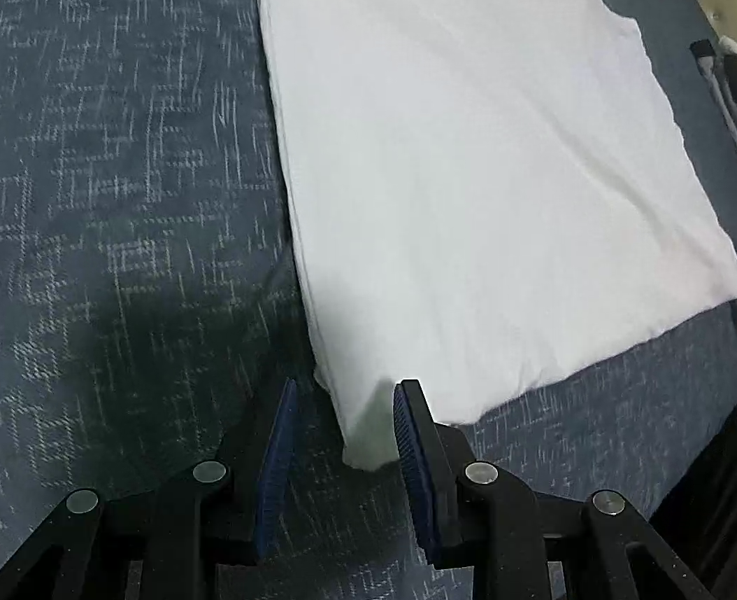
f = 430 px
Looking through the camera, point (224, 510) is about 7.0 cm away.
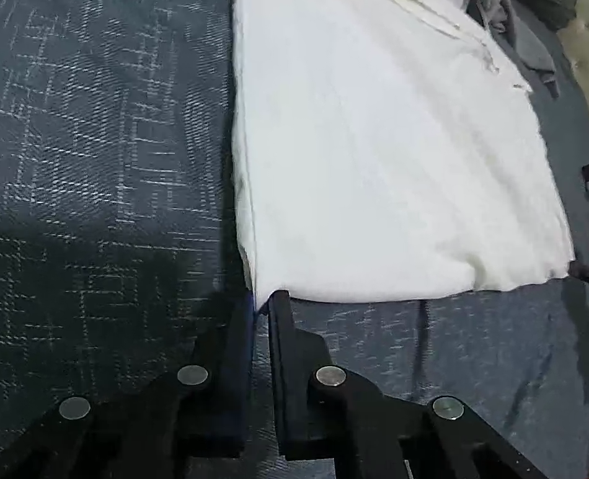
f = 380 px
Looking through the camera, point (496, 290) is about 28.9 cm away.
